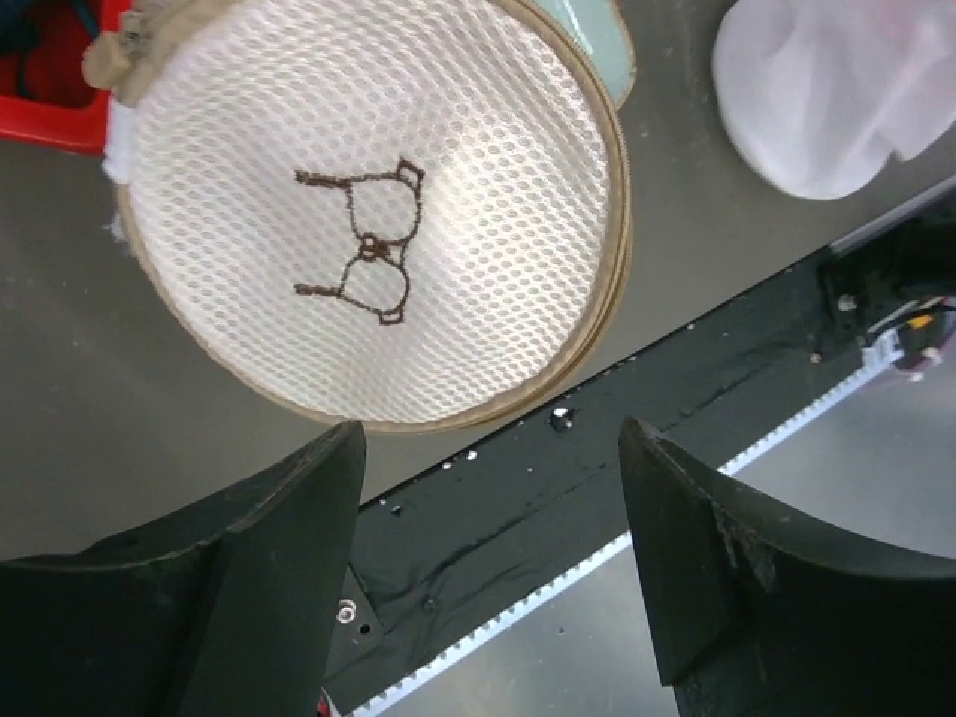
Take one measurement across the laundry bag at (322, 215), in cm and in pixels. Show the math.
Real size ≈ 15.8 cm
Opposite edges: (118, 215), (629, 215)
Apparent size = 629 - 118 = 511 px
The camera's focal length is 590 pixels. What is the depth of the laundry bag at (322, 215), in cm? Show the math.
Depth = focal length * real size / apparent size = 590 * 15.8 / 511 = 18.2 cm
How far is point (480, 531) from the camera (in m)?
0.377
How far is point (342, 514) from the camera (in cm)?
12.8
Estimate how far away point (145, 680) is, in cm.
6.1
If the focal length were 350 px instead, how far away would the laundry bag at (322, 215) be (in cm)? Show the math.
Depth = focal length * real size / apparent size = 350 * 15.8 / 511 = 10.8 cm
